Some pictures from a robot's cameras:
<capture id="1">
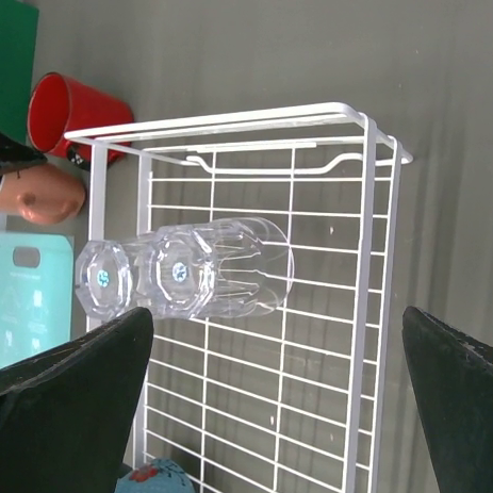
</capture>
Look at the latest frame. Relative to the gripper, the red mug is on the left.
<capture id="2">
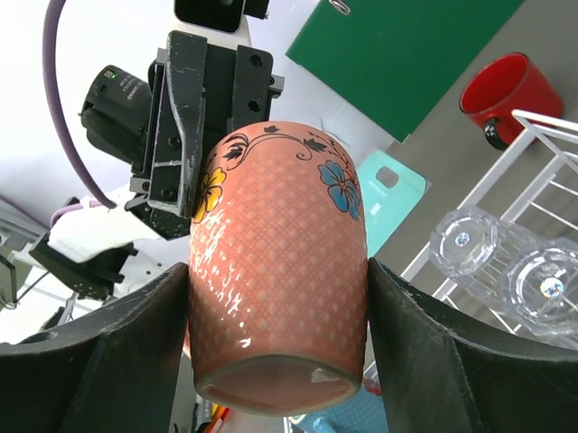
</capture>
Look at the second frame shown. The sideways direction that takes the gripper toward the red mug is right.
